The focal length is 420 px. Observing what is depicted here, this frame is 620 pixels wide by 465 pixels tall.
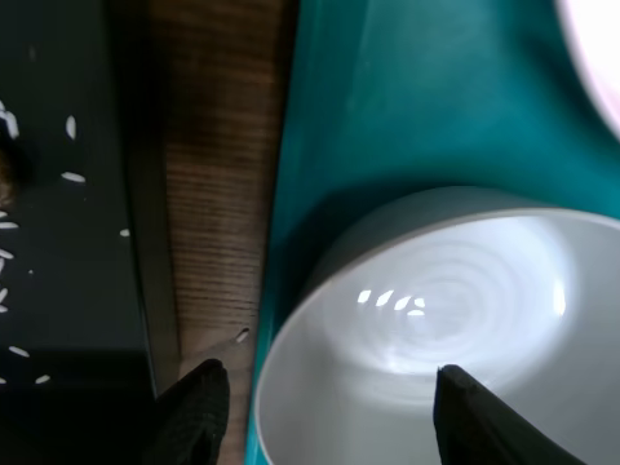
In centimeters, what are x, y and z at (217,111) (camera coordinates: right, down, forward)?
(-2.7, -3.5, 12.3)

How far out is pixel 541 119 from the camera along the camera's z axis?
4.73 inches

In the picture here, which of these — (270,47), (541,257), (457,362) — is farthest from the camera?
(457,362)

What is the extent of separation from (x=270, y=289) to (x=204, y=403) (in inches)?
2.67

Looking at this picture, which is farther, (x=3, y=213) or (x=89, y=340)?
(x=89, y=340)

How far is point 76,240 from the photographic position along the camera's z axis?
0.140 m

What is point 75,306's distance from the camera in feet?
0.497

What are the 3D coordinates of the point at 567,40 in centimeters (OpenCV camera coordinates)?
(7.1, -5.3, 11.0)

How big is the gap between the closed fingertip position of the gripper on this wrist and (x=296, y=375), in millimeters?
43

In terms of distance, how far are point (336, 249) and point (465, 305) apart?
5.4cm

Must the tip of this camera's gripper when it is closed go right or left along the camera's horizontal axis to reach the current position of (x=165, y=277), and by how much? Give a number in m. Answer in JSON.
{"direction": "left", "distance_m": 0.053}

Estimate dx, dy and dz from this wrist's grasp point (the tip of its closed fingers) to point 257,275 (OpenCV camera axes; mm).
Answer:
(-23, -19, 54)

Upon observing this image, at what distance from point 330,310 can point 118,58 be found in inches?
3.90

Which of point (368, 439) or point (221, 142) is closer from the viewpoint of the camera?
point (221, 142)

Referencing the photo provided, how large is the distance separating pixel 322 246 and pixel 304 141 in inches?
1.41

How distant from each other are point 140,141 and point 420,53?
0.270 ft

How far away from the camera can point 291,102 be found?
0.117 metres

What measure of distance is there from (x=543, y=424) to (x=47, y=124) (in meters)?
0.187

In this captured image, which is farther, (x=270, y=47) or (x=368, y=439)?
(x=368, y=439)

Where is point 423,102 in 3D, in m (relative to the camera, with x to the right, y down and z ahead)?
(0.032, -0.037, 0.119)

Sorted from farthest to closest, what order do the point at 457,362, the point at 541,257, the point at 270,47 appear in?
the point at 457,362 → the point at 541,257 → the point at 270,47

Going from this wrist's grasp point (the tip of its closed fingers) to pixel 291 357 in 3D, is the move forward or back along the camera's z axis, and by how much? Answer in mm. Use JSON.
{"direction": "forward", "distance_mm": 35}

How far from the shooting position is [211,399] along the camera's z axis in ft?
0.276

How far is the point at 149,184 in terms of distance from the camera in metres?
0.130

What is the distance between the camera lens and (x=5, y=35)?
11.3cm

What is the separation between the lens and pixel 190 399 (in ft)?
0.242

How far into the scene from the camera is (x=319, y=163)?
125 mm
